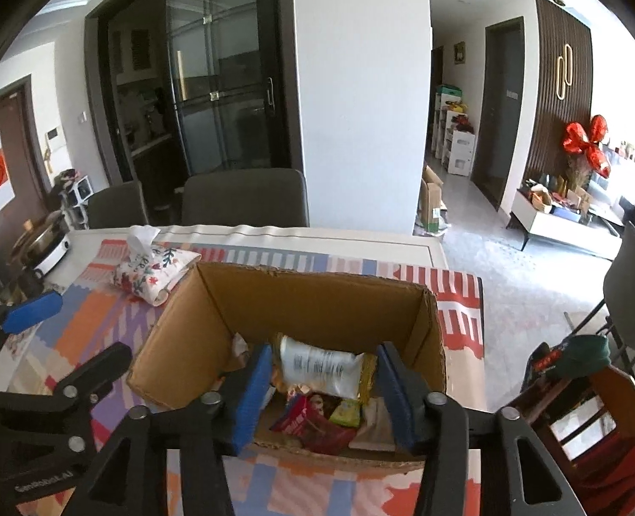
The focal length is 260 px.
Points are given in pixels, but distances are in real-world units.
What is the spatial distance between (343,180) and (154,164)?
1.81 meters

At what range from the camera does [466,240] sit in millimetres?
1757

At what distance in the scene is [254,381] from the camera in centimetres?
8.6

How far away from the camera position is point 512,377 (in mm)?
902

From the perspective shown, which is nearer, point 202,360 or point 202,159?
point 202,360

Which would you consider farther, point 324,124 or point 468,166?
point 468,166

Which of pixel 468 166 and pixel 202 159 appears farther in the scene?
pixel 468 166

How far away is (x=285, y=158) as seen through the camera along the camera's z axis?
4.395 ft

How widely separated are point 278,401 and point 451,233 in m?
1.95

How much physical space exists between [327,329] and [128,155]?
85.40 inches

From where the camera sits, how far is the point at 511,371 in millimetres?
926

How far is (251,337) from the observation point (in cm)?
31.8

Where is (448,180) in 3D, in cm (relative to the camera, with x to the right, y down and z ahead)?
(153.3, -93.5, 271.7)

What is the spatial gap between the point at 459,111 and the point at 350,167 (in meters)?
2.75

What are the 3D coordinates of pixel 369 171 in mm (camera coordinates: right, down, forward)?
(253, -429, 1218)

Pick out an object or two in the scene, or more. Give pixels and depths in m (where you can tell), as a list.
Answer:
- cardboard box (320,299): 0.241 m
- white snack packet (320,367)

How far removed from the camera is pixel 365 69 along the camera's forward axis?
0.91 m

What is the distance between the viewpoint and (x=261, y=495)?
182mm
